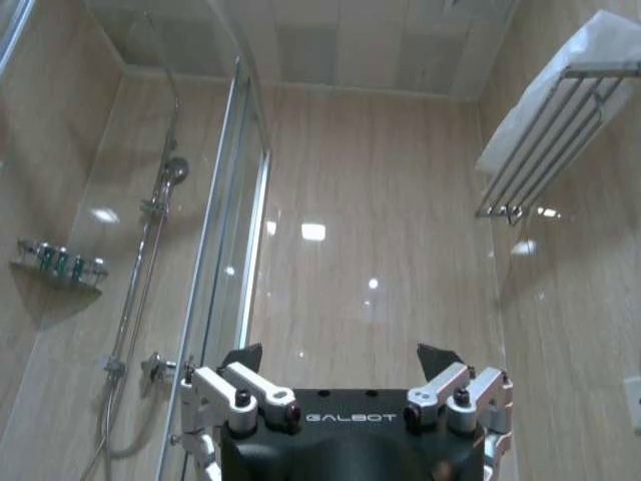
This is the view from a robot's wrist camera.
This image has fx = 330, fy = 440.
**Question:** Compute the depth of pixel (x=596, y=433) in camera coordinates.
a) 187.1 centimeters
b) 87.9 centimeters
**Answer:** b) 87.9 centimeters

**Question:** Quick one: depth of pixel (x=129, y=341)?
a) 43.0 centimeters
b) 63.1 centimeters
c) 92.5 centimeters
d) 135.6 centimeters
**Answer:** d) 135.6 centimeters

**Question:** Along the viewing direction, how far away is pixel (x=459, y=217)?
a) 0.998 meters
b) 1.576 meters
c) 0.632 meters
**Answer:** b) 1.576 meters

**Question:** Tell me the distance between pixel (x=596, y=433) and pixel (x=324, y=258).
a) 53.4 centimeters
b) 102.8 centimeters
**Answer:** b) 102.8 centimeters

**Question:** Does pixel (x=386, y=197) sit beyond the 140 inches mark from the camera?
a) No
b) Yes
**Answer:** a) No

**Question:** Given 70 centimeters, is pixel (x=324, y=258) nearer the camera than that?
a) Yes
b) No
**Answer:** b) No

